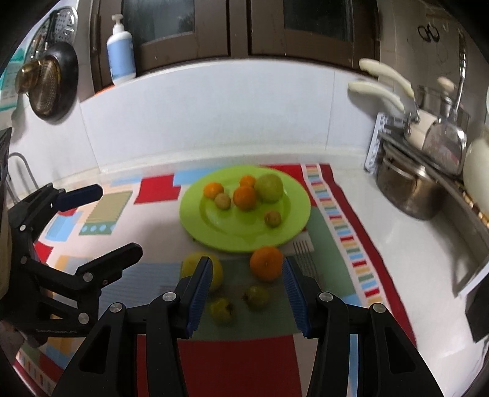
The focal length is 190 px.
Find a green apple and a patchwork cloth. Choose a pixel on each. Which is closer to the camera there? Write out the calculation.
Green apple: pixel (269, 188), depth ≈ 30.8 cm
Patchwork cloth: pixel (235, 360), depth ≈ 14.9 cm
Comparison: 14.9 < 30.8
Closer to the camera: patchwork cloth
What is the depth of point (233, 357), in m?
0.151
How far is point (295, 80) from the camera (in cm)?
30.6
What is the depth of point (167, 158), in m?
0.396
